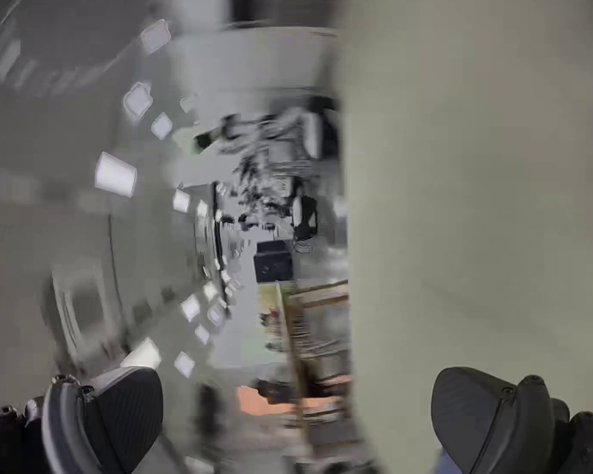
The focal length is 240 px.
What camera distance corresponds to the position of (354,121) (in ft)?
2.835

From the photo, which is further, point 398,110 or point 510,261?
point 398,110

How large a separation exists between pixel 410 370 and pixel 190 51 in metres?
3.261

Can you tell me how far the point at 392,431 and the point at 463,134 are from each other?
1153 mm

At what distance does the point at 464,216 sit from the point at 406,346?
0.470 meters

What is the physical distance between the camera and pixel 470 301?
0.371m

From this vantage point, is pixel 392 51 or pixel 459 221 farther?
pixel 392 51

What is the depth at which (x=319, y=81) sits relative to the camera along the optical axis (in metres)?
2.987

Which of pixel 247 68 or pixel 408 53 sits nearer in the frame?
pixel 408 53

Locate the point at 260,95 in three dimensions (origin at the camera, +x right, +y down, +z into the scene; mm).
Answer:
(-521, -2050, 3158)

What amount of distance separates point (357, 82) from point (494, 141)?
2.076 feet

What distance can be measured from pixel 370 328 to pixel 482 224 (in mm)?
794

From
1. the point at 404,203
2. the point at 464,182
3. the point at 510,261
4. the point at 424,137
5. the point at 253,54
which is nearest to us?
the point at 510,261

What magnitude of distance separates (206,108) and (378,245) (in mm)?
3504

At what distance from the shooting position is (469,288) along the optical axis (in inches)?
14.70

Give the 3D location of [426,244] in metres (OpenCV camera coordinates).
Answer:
(0.299, 0.014, 0.515)

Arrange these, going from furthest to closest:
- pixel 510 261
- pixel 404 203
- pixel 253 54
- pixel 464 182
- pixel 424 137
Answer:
pixel 253 54
pixel 404 203
pixel 424 137
pixel 464 182
pixel 510 261

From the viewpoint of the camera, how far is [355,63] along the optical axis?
2.383 ft

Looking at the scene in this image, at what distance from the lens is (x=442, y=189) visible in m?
0.430

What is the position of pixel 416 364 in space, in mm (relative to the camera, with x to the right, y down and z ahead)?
(350, 368, 593)

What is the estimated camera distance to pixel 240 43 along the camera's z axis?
2.117 meters

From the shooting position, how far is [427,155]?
0.461m

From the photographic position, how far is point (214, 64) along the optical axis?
236.2 centimetres
